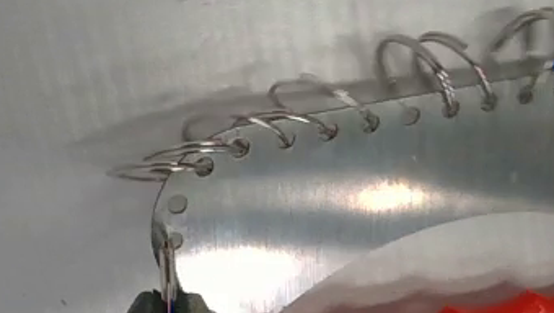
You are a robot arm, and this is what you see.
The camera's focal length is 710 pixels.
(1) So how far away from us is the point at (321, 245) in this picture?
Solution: Roughly 182 mm
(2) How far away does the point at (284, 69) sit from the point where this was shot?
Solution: Roughly 174 mm
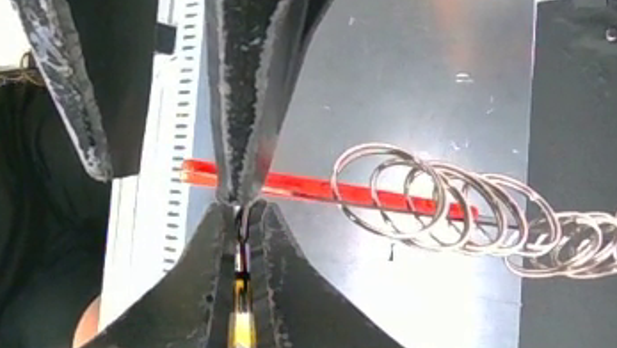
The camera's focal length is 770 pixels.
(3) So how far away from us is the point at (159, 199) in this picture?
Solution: Roughly 748 mm
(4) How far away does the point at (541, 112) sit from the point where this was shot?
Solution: Roughly 495 mm
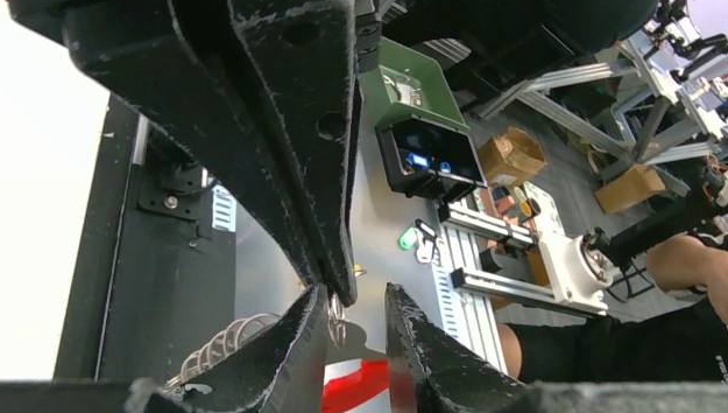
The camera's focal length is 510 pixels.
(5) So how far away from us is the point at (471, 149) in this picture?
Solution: Roughly 920 mm
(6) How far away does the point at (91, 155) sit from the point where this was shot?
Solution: Roughly 554 mm
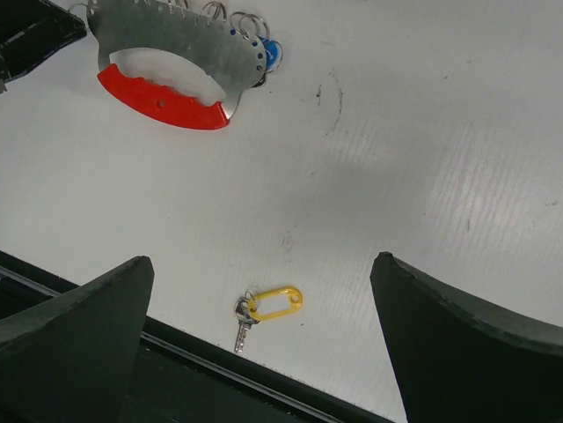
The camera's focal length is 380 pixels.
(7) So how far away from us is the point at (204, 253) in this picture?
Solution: Roughly 332 mm
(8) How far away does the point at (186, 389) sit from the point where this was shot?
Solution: Roughly 360 mm
